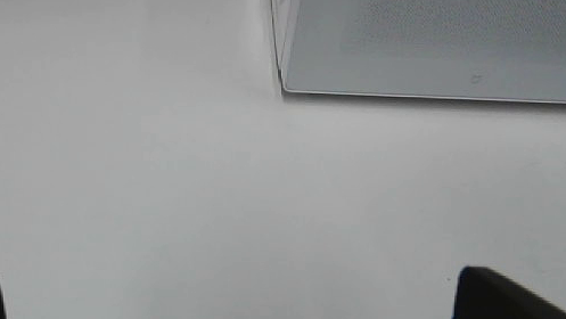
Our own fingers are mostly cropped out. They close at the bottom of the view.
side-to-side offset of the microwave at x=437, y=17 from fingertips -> 17.7 cm right
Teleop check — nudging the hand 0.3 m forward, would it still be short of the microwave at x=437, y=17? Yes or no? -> yes
